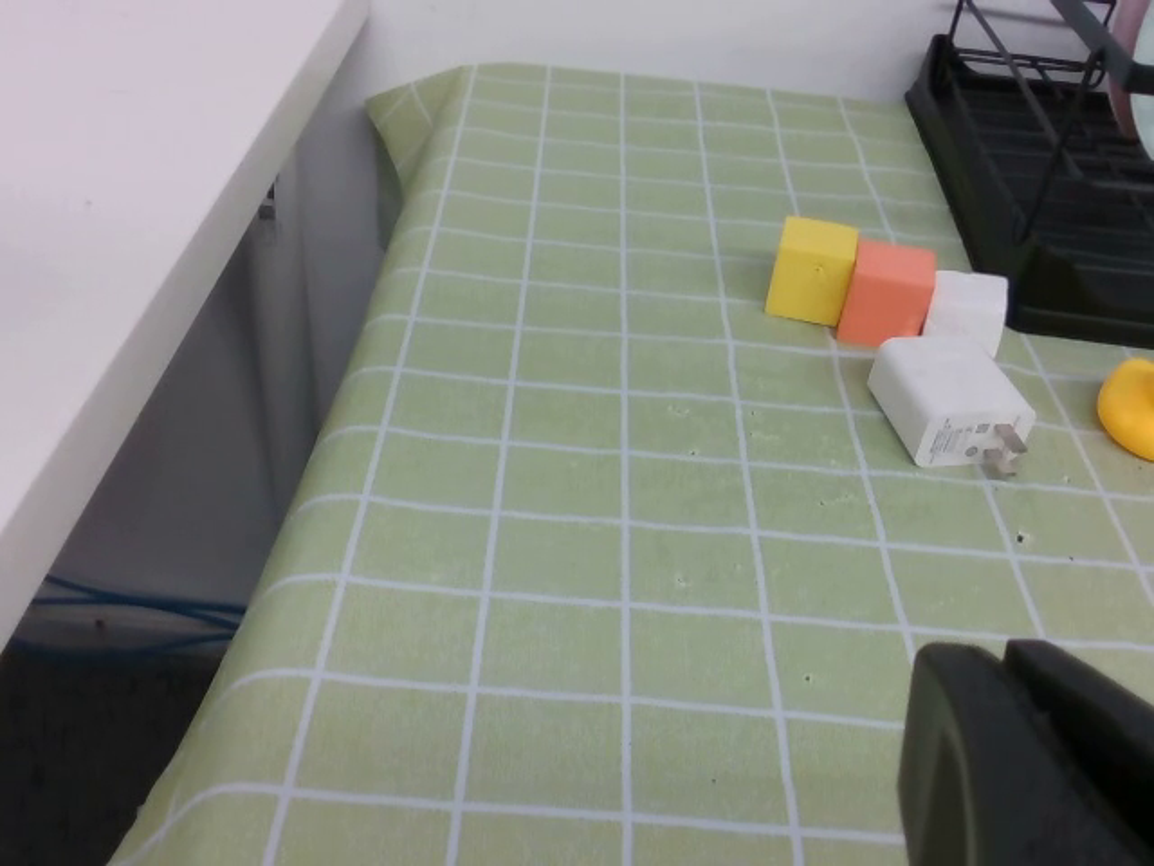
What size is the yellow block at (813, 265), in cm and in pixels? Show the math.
Real size ≈ 4.7 cm
Edges: (801, 319), (824, 223)
Apparent size = √((824 - 801)² + (319 - 223)²) = 99 px
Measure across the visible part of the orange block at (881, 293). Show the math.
Real size ≈ 3.6 cm
Edges: (850, 286), (929, 306)
Apparent size = √((929 - 850)² + (306 - 286)²) = 81 px
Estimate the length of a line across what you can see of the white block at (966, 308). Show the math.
Real size ≈ 3.2 cm
Edges: (933, 301), (1005, 318)
Apparent size = √((1005 - 933)² + (318 - 301)²) = 74 px
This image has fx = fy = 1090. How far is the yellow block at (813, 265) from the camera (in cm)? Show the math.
Depth = focal length × real size / apparent size = 1090 × 4.7 / 99 = 51.7 cm
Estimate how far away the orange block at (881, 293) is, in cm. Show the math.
Depth = focal length × real size / apparent size = 1090 × 3.6 / 81 = 48.4 cm
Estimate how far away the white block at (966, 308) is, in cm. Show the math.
Depth = focal length × real size / apparent size = 1090 × 3.2 / 74 = 47.1 cm
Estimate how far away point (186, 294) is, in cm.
49.1
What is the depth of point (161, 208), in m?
0.517
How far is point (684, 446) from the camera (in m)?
0.443
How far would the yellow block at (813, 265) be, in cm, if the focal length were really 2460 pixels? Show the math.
Depth = focal length × real size / apparent size = 2460 × 4.7 / 99 = 116.8 cm
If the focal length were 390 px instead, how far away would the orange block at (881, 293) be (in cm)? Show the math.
Depth = focal length × real size / apparent size = 390 × 3.6 / 81 = 17.3 cm
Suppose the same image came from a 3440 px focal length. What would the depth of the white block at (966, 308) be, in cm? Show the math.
Depth = focal length × real size / apparent size = 3440 × 3.2 / 74 = 148.8 cm
